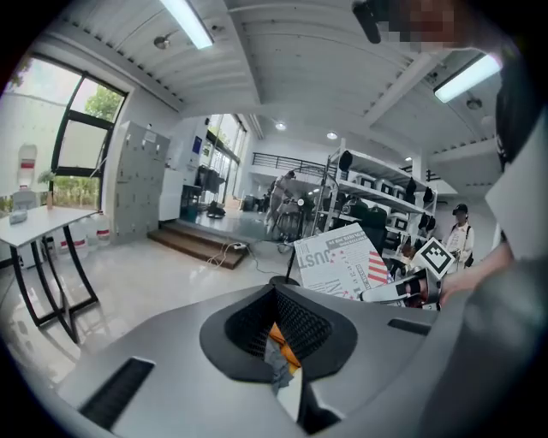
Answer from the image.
the book @ (x=338, y=261) depth estimate (centimeters):
25
the point at (x=326, y=263) depth estimate (centimeters):
26
the point at (x=319, y=146) depth estimate (centimeters):
632
the point at (x=324, y=123) depth estimate (centimeters):
193
